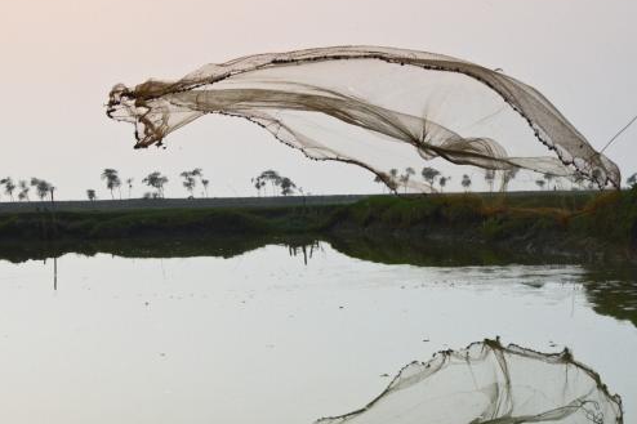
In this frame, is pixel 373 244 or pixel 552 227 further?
pixel 373 244

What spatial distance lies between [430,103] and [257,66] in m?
1.43

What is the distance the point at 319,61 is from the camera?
6.74 meters

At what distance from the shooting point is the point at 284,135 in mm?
7285

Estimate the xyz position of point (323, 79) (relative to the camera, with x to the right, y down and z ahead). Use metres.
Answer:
(0.04, -1.01, 6.89)

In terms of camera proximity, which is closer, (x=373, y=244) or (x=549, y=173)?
(x=549, y=173)

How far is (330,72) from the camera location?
6.87m

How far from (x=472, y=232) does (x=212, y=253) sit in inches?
312

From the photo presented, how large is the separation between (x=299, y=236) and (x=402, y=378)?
30419 mm

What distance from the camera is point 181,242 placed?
35.4 m

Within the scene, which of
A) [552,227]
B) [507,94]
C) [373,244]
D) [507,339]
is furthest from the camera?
[373,244]

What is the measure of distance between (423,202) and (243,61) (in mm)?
25141

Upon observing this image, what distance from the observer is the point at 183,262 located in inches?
933

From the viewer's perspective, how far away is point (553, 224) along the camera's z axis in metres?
20.5

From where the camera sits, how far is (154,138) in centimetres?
685

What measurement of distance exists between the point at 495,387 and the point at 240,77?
303 cm

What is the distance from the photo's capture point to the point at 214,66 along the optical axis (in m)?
6.63

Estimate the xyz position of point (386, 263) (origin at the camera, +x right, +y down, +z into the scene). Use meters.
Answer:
(1.54, 1.16, 20.37)

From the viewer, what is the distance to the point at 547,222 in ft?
67.7

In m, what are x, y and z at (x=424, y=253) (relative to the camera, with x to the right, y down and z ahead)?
(2.77, 1.07, 23.43)

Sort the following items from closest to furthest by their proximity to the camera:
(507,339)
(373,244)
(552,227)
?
(507,339)
(552,227)
(373,244)

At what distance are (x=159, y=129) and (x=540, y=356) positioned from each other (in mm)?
3837
